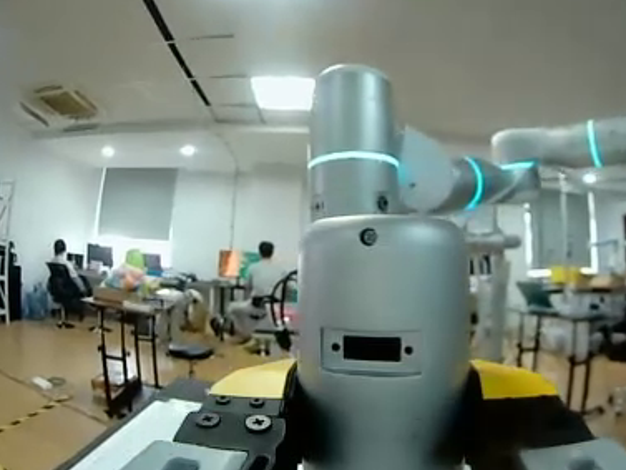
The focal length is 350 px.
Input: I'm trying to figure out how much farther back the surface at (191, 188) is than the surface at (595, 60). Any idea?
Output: 298.9 centimeters
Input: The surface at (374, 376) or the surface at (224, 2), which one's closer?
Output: the surface at (374, 376)
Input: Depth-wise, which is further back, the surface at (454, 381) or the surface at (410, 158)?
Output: the surface at (410, 158)
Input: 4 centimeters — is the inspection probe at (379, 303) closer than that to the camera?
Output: nope
